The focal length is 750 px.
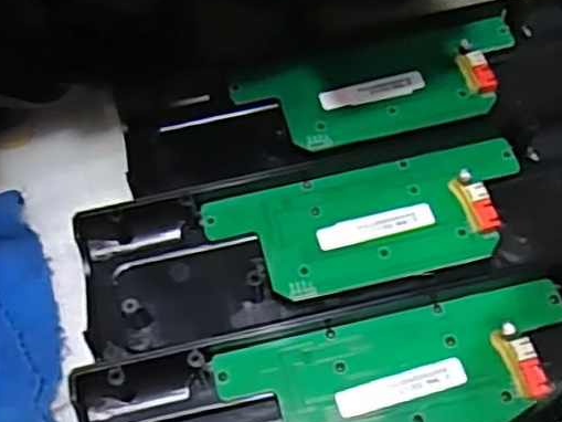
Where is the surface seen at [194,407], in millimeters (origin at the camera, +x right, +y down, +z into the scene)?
(-33, 76, 292)

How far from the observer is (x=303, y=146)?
0.341 metres

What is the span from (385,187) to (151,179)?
10.4 centimetres

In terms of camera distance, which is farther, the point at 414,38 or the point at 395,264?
the point at 414,38

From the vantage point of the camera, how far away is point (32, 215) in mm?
333

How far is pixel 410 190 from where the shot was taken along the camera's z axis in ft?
1.085

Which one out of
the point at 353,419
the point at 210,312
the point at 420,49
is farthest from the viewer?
the point at 420,49

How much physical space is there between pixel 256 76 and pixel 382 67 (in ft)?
0.199

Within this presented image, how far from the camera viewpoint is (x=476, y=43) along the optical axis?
37.3cm

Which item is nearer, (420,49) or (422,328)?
(422,328)

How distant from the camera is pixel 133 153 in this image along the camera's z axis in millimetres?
346

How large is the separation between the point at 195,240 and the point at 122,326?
4.9cm

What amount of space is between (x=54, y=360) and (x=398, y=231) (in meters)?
0.151

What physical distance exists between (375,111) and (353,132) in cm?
1.6

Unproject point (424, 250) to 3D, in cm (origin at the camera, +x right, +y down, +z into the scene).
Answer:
(5.9, 1.6, 31.5)

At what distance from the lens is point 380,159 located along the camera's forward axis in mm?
341

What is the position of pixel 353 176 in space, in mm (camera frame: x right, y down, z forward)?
(32, -15, 336)

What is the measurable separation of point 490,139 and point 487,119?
0.011m

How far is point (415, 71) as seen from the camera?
361 millimetres

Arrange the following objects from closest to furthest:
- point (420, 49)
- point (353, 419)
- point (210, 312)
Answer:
1. point (353, 419)
2. point (210, 312)
3. point (420, 49)

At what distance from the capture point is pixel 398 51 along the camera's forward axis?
37.1 cm

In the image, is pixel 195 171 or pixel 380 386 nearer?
pixel 380 386

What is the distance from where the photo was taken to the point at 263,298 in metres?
0.315
